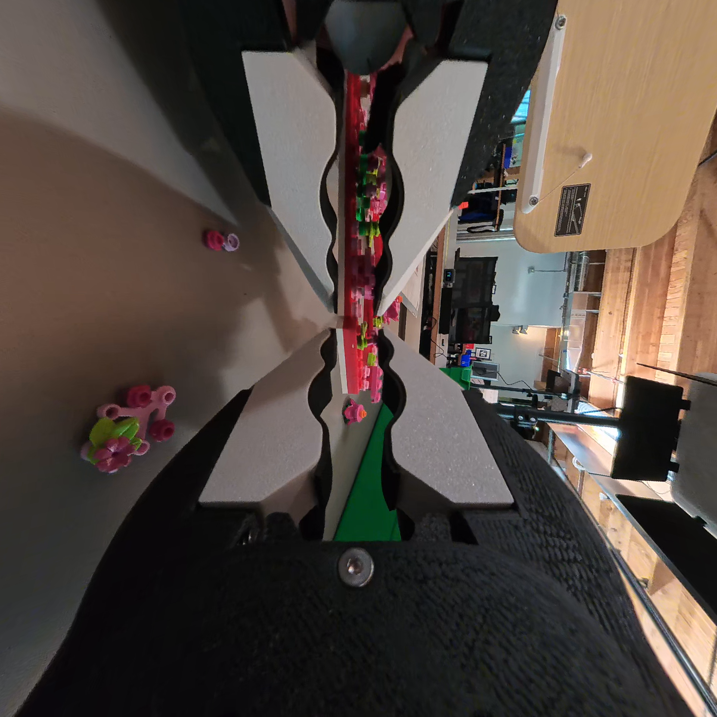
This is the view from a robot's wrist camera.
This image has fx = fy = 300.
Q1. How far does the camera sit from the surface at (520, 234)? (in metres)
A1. Approximately 0.477 metres

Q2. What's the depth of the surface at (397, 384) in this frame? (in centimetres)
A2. Approximately 9.9 centimetres

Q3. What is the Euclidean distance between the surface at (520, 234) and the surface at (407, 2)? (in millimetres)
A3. Approximately 486 millimetres

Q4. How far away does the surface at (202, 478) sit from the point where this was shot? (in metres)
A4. Approximately 0.069 metres

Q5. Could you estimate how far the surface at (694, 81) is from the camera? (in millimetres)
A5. Approximately 387 millimetres

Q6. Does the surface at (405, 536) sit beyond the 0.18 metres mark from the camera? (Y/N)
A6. Y

